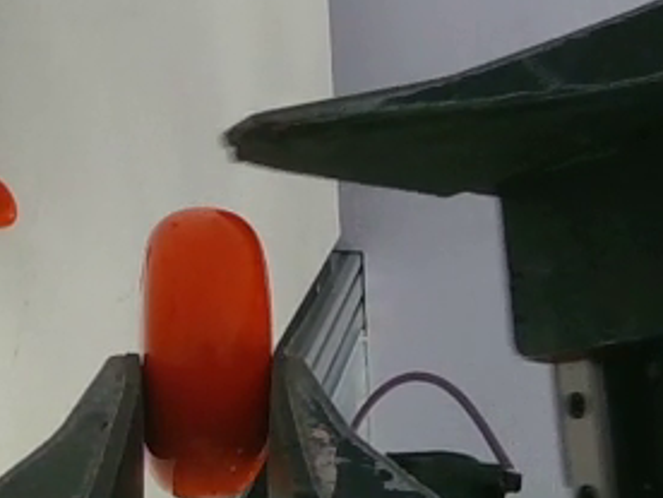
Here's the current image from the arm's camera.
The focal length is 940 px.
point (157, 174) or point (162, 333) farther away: point (157, 174)
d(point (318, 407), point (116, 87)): 0.278 m
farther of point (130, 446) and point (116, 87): point (116, 87)
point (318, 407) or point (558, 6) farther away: point (558, 6)
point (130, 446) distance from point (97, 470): 0.007 m
